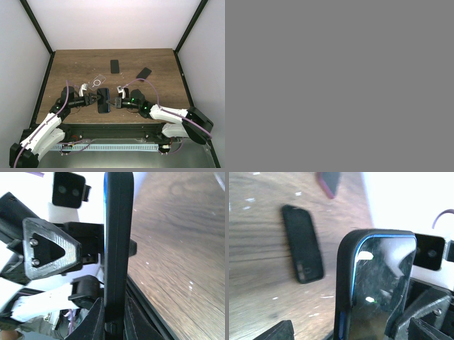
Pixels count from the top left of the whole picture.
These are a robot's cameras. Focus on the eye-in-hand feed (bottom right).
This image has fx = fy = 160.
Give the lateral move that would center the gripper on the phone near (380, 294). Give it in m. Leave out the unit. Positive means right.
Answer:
0.021
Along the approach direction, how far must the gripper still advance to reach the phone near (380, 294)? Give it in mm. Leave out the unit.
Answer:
20
